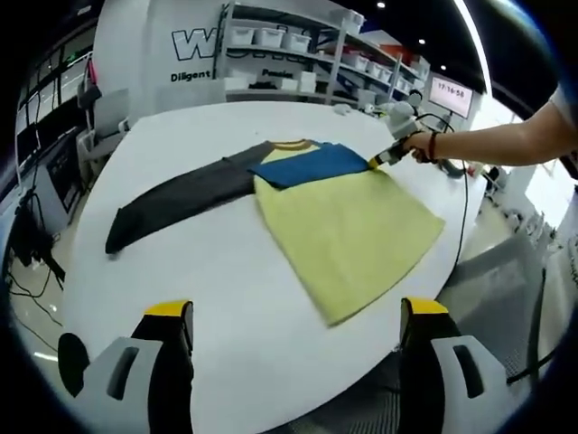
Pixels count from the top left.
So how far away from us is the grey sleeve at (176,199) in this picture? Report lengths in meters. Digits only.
0.277
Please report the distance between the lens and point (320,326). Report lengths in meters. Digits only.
0.178
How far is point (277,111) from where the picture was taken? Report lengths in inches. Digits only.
32.0
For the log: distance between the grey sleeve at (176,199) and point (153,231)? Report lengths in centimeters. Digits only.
7.1
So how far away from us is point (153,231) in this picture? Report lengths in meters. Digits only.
0.227
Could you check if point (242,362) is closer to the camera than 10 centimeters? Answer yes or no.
no
